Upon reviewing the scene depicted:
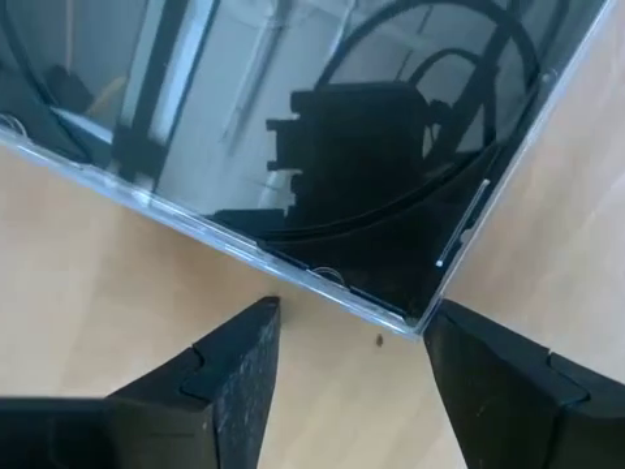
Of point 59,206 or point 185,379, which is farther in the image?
point 59,206

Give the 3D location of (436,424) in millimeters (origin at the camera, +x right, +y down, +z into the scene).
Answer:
(32, 48, 107)

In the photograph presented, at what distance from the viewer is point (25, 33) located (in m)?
0.09

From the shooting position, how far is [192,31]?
3.51 inches

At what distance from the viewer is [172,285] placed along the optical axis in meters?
0.10

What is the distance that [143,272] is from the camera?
104mm

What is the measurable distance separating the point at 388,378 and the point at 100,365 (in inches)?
3.02

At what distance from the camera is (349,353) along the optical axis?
0.10 m

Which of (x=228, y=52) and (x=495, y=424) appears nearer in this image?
(x=495, y=424)

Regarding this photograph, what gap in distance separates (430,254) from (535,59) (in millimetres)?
45

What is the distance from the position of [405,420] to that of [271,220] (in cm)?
6.1

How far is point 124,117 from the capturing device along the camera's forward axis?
9.5 centimetres

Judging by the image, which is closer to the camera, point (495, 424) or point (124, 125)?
point (495, 424)

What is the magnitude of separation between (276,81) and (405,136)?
3.0cm

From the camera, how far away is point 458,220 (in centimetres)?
9.4

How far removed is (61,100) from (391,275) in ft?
0.28

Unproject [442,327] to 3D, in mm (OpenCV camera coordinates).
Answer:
(27, 20, 89)

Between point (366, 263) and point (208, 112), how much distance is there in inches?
1.94

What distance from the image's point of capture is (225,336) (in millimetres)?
78

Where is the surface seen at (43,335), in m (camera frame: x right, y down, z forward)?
(-0.073, 0.027, 0.112)

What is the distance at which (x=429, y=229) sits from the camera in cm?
9.5
